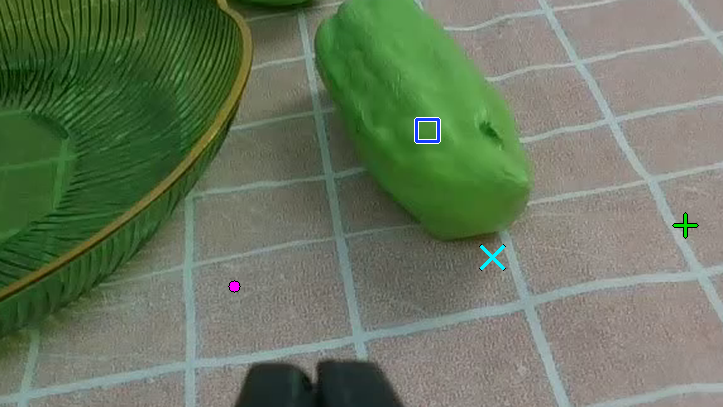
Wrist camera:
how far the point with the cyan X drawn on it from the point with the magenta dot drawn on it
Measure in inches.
3.1 inches
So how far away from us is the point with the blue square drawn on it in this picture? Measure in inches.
12.8 inches
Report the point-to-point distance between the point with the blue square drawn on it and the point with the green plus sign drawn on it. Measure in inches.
3.2 inches
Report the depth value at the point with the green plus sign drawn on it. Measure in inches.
13.5 inches
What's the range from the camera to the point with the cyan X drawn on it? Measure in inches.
13.5 inches
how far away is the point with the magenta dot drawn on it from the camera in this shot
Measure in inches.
13.7 inches
